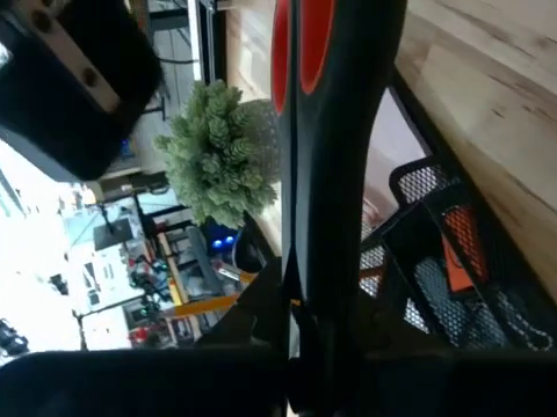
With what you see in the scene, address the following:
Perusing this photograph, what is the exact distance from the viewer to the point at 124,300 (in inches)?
154.90

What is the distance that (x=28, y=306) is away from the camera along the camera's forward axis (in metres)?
3.71

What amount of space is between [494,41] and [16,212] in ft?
15.48

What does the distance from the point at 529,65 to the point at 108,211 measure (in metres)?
4.62

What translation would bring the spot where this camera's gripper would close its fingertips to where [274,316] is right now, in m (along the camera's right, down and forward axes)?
(-0.009, 0.001, -0.038)

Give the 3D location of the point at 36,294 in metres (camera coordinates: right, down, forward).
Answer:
(-2.474, 0.883, 3.751)

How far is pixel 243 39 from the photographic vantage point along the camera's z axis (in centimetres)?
48.4

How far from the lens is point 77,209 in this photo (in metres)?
4.21

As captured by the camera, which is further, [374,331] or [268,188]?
[268,188]

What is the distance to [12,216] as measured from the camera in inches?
151.03

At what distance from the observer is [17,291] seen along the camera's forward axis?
3682 mm

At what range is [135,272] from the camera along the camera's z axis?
4.10 meters

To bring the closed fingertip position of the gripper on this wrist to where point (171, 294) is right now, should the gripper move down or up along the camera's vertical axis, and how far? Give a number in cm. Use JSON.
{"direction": "down", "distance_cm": 88.9}

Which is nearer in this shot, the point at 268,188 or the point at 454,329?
the point at 454,329

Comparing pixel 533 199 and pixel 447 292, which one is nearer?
pixel 533 199

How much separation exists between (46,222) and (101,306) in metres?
1.12

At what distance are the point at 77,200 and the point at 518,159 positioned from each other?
15.714 ft

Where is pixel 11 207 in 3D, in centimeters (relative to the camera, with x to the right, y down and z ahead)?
(-283.2, -0.7, 388.4)

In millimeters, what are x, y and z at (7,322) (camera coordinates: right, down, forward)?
(-2623, 1106, 3536)

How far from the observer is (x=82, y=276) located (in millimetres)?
3940

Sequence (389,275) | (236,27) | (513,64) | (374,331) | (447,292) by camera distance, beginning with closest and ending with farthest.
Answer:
(374,331) < (513,64) < (447,292) < (389,275) < (236,27)

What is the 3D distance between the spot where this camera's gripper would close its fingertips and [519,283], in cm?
15.3

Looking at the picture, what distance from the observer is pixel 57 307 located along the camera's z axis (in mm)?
3766

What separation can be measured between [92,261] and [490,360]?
451.7cm

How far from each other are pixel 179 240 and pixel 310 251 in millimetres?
4260

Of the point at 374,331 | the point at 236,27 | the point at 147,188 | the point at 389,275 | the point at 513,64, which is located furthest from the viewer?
the point at 147,188

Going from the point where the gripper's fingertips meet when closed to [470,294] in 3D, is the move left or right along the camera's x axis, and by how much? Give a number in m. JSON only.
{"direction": "right", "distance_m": 0.098}
